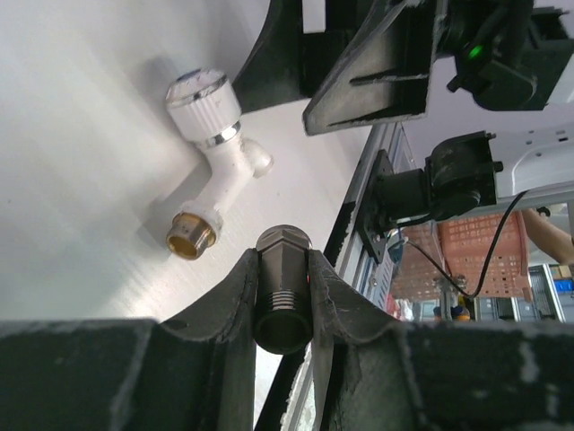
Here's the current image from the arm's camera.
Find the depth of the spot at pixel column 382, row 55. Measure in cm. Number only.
19.5
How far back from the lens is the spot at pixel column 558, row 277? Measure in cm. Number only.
404.9
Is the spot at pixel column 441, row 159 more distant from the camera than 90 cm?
no
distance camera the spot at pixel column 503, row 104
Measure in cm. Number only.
28.9
